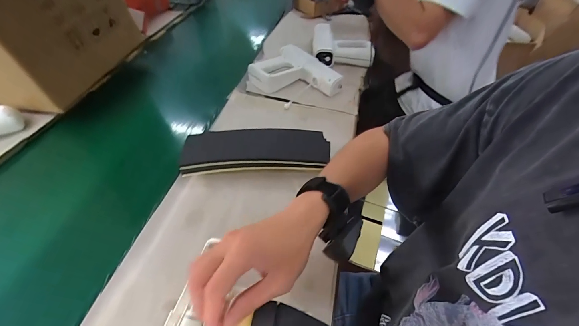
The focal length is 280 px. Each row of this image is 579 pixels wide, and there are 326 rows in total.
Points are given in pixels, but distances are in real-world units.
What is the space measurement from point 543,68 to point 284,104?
0.545 metres

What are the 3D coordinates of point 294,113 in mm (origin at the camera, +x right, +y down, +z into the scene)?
(12, -126, 699)

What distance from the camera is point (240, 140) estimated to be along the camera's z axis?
62.5 cm

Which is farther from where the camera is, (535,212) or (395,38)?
(395,38)

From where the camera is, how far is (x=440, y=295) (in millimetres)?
317

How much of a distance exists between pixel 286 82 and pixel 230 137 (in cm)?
26.8

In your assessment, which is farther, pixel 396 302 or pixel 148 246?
pixel 148 246

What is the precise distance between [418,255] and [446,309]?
0.126 meters

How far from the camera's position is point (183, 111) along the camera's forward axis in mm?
1954

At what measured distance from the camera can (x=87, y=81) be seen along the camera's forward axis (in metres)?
0.705

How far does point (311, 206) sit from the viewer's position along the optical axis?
1.015 ft

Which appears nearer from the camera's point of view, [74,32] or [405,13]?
[74,32]

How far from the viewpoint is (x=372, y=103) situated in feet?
3.540

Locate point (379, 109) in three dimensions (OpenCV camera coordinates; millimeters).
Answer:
(368, -220, 1126)

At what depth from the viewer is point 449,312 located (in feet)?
0.991

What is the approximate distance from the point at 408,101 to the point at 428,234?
0.636m

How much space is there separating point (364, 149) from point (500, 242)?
0.674 feet

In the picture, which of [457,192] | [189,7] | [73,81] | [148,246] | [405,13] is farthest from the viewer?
[189,7]

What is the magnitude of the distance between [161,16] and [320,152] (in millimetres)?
986

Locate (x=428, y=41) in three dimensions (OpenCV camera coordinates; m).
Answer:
(0.375, -0.329, 0.746)

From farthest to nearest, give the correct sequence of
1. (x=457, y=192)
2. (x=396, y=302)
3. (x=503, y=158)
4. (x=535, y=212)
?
(x=396, y=302), (x=457, y=192), (x=503, y=158), (x=535, y=212)

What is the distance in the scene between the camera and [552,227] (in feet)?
0.646

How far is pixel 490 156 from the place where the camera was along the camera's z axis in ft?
0.899
